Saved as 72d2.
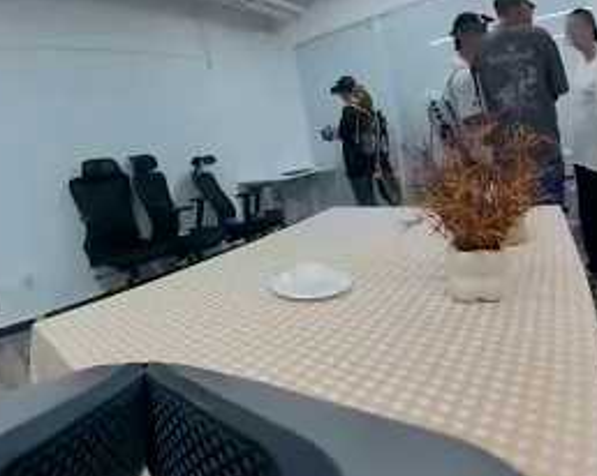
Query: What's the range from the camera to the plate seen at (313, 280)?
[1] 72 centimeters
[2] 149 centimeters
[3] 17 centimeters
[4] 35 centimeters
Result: 1
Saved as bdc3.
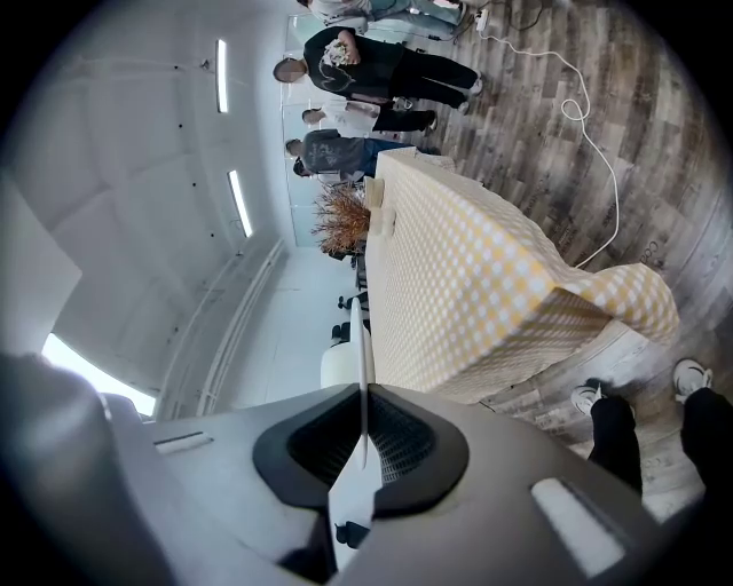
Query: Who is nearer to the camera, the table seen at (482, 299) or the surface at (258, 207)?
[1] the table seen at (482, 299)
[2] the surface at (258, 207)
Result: 1
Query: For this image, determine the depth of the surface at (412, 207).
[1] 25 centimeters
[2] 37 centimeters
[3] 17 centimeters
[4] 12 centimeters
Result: 2
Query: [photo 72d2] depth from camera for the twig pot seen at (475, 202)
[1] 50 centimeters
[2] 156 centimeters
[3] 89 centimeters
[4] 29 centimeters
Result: 1
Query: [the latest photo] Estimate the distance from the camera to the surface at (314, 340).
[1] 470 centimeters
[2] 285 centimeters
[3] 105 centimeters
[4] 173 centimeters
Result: 2
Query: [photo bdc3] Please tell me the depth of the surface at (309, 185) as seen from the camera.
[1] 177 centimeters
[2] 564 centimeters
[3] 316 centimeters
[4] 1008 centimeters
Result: 3
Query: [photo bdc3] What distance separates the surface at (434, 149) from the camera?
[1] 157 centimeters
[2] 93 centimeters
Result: 1
